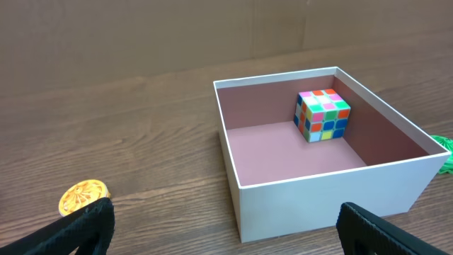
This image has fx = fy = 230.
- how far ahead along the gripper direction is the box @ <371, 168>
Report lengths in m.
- roughly 0.083 m
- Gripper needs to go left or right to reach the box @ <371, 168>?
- right
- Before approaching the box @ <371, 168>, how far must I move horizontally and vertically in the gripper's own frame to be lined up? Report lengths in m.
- 0.120 m to the right / 0.040 m down
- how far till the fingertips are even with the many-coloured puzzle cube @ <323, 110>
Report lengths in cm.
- roughly 22.5 cm
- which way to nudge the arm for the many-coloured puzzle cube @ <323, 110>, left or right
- right
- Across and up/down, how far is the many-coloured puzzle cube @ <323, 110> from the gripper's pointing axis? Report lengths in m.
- 0.133 m to the right / 0.044 m down
